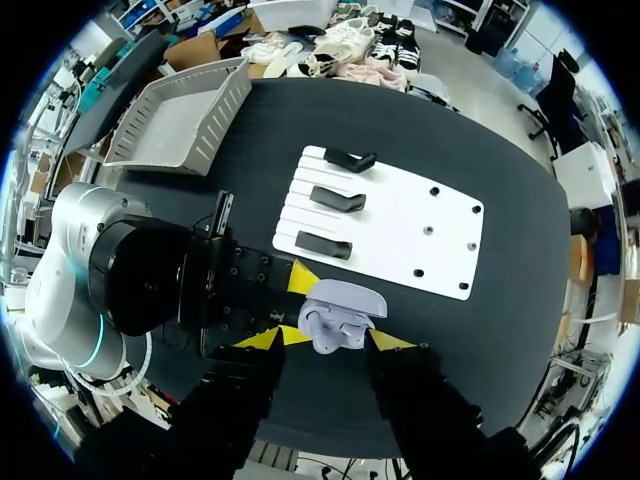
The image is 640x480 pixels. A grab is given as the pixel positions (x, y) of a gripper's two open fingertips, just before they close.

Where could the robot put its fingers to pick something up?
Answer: [[333, 218], [341, 189]]

